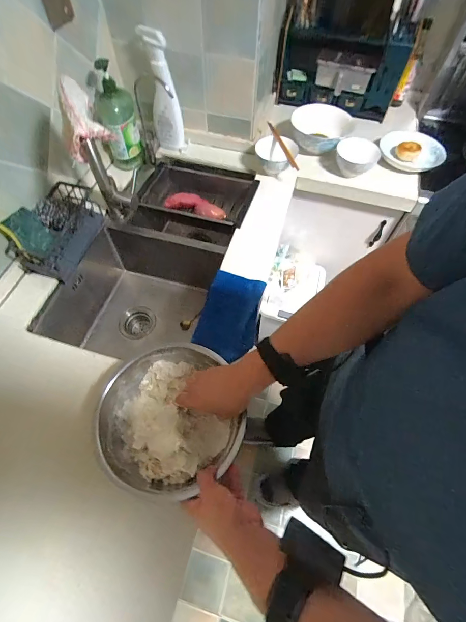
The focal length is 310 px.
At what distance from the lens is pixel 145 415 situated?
0.537m

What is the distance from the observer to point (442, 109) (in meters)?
1.101

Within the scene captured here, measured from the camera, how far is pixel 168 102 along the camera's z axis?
0.906m

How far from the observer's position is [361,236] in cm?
113.0

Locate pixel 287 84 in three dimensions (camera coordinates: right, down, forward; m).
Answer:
(0.195, -0.816, 1.107)

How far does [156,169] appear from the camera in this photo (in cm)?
102.6

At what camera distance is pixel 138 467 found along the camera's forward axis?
21.16 inches

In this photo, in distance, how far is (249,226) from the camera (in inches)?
45.24

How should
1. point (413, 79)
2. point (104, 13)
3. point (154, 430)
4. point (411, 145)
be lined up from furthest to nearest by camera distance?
point (413, 79) → point (411, 145) → point (104, 13) → point (154, 430)

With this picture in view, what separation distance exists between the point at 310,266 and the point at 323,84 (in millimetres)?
650

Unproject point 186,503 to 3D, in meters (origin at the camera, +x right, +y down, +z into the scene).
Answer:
(-0.070, 0.292, 0.473)

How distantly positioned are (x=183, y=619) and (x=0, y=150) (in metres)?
1.464

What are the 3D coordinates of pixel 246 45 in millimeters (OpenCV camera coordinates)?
(42, -793, 916)

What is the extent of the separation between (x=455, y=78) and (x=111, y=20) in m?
1.087

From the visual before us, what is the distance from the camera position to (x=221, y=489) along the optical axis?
1.447ft

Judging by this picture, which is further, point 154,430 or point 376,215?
point 376,215

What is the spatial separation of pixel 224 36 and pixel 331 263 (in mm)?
827

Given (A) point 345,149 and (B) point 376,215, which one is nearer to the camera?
(A) point 345,149

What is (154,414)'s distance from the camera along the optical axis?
532mm

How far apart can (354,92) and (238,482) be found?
4.847ft

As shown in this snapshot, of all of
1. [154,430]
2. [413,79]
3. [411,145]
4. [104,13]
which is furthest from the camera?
[413,79]

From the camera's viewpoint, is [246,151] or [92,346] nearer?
[92,346]

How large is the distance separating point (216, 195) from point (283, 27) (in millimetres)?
568
